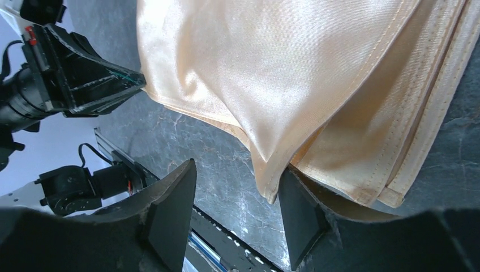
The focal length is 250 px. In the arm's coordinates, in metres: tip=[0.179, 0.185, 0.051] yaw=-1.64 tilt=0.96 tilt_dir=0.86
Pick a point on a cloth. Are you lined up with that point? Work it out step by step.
Cloth: at (322, 77)
Going straight down, the gripper lands at: (273, 149)
Offset right in the image: about 0.026 m
Offset up in the image: about 0.051 m
Image right, in the arm's axes = (cos(yaw), sin(yaw)) = (cos(-1.64), sin(-1.64)) = (-0.069, -0.998)
Image up, in the arm's axes = (-sin(yaw), cos(yaw)) = (0.998, -0.069)
Move = offset right * image right + offset up * image up = 0.026 * (-0.069, -0.998) + 0.051 * (0.998, -0.069) = (0.049, -0.029) m
Target = tip + move = (0.179, 0.185) + (0.049, -0.029) = (0.228, 0.156) m
Distance to move = sqrt(0.049^2 + (-0.029)^2) = 0.057 m
Lined up (within 0.02 m)? 0.057 >= 0.02, so no
